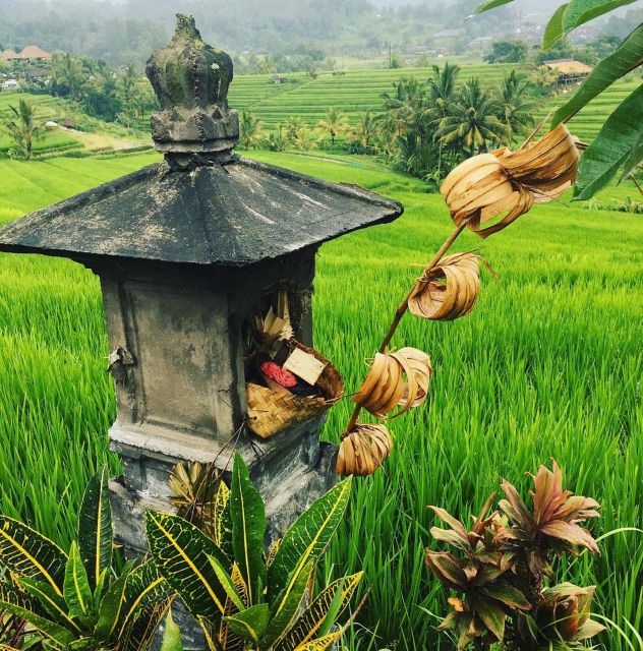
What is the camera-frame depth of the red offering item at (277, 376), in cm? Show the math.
Edge pixels: (261, 364), (296, 386)
Physical size across the view: about 10.3 cm
Apparent size = sqrt((296 - 261)^2 + (386 - 364)^2) = 41 px
Focal length: about 600 px
Distance from the camera = focal length * physical size / apparent size = 600 * 10.3 / 41 = 150.7 cm
